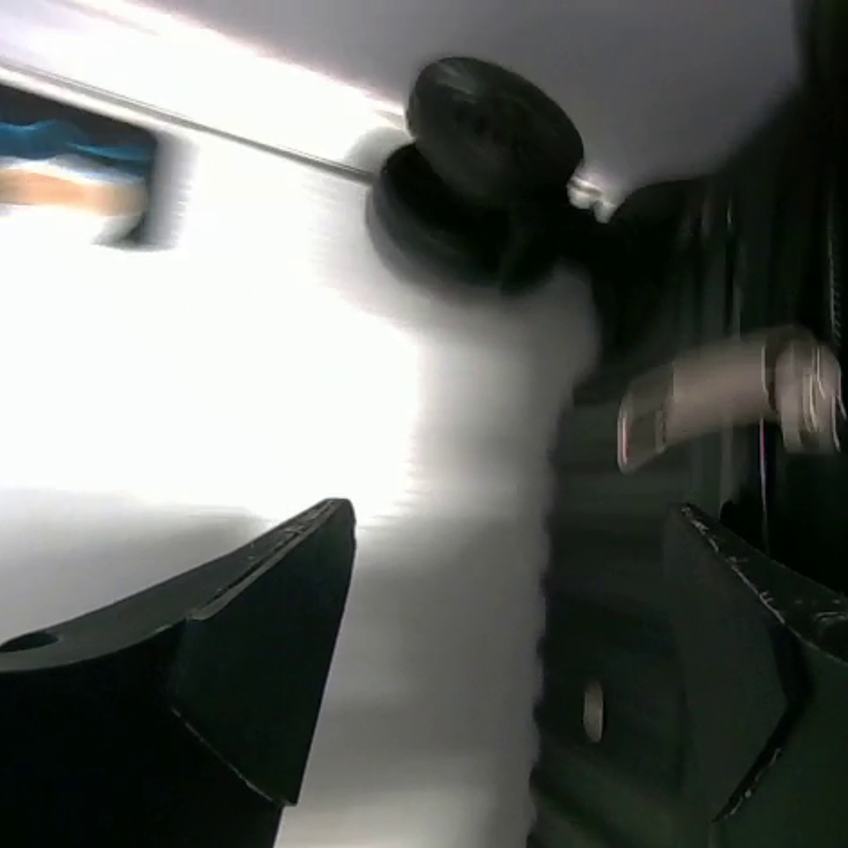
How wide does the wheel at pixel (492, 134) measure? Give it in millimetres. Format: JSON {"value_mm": 50}
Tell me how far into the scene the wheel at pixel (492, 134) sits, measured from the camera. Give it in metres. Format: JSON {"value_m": 0.196}
